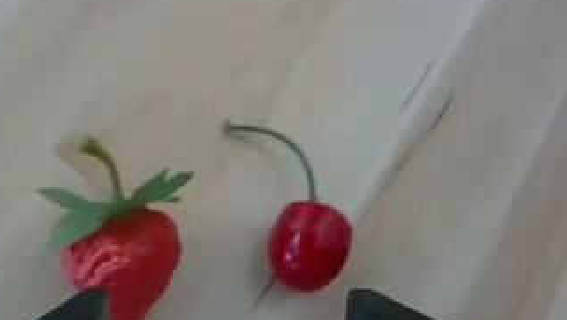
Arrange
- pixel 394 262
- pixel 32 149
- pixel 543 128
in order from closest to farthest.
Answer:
pixel 32 149
pixel 394 262
pixel 543 128

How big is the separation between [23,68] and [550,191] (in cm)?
23.6

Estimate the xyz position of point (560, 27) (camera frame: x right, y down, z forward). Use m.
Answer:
(0.138, -0.066, 0.328)

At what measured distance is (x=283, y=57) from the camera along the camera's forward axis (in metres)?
0.249

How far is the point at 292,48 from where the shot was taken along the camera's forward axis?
0.252m

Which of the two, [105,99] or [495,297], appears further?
[495,297]

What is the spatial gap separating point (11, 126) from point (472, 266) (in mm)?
190

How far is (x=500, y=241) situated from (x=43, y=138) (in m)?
0.194

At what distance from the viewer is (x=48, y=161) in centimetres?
19.0

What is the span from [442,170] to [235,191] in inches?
3.77

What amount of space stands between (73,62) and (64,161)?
0.039 meters

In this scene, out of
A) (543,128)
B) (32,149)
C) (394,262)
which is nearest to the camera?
(32,149)

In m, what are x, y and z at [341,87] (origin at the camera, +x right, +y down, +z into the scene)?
(0.023, -0.030, 0.255)

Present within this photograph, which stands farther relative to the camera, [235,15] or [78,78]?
[235,15]

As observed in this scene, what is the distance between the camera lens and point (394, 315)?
94 mm

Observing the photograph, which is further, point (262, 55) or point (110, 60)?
point (262, 55)

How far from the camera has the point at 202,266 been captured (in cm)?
20.2

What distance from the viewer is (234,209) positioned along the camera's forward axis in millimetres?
215

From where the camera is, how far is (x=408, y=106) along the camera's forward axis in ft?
0.873

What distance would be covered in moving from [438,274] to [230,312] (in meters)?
0.089

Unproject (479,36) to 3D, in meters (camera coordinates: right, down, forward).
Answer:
(0.091, -0.058, 0.301)

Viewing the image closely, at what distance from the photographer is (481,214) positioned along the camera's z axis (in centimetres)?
26.2

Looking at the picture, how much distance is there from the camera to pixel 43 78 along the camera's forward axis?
0.656 feet
